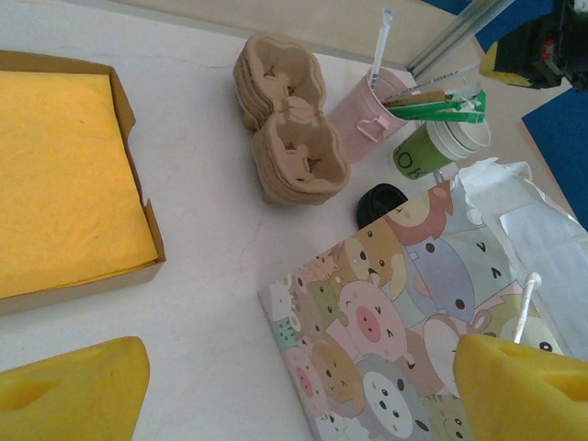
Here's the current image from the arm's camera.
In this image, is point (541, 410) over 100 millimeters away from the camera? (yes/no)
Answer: no
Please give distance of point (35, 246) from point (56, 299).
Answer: ~46 millimeters
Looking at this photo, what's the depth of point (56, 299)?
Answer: ~287 millimeters
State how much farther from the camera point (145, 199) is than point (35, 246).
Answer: ~88 millimeters
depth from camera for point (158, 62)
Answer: ~455 millimeters
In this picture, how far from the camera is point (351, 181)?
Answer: ~559 millimeters
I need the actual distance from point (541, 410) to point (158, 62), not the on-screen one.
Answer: ~505 millimeters
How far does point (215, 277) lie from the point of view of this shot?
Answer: ~383 millimeters
